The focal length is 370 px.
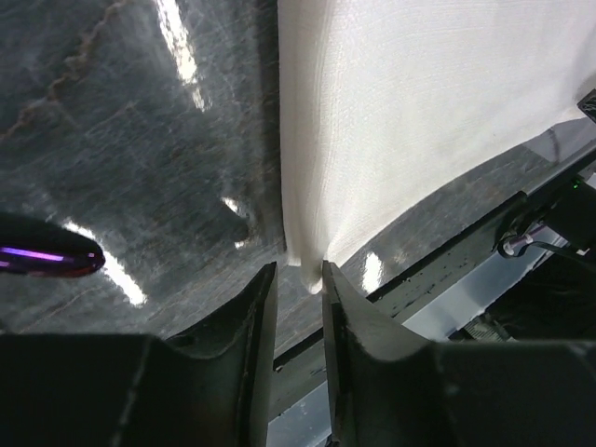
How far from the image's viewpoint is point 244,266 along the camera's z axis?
15.9 centimetres

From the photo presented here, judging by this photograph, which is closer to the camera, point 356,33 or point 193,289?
point 356,33

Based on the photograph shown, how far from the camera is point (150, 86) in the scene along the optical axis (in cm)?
8.5

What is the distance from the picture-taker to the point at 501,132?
21.6 centimetres

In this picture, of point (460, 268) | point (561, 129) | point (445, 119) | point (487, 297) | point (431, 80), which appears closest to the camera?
point (431, 80)

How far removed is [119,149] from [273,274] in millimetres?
66

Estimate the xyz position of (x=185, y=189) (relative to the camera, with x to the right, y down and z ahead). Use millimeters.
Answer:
(-36, -11, 112)

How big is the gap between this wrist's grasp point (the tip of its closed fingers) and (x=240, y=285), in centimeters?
3.4

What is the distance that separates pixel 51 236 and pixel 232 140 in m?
0.055

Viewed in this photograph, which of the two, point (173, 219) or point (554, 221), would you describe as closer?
point (173, 219)

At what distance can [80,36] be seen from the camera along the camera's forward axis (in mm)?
71

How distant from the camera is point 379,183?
0.170m

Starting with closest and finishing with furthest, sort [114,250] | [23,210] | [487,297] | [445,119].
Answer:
[23,210] < [114,250] < [445,119] < [487,297]

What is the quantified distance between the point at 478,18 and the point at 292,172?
0.298 feet

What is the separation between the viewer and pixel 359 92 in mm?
120

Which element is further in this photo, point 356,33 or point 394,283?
point 394,283

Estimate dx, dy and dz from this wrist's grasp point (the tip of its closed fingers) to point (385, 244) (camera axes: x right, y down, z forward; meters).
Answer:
(0.054, -0.006, 0.087)

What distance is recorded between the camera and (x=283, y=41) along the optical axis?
0.317 ft

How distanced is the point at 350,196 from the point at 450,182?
4.10 inches

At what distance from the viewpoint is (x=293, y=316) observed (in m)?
0.228

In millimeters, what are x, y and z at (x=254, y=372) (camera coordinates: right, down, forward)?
(-12, 36, 89)

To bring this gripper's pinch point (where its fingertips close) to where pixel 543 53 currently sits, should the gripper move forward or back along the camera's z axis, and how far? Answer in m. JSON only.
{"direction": "forward", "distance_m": 0.032}

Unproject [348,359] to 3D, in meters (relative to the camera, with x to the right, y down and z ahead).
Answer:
(0.009, 0.028, 0.075)

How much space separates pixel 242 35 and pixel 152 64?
2.3 cm

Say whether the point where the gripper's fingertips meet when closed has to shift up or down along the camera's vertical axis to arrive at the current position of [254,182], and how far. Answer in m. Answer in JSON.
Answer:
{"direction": "up", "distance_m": 0.033}

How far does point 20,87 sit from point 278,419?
1.220 feet

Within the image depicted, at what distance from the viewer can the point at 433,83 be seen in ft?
0.475
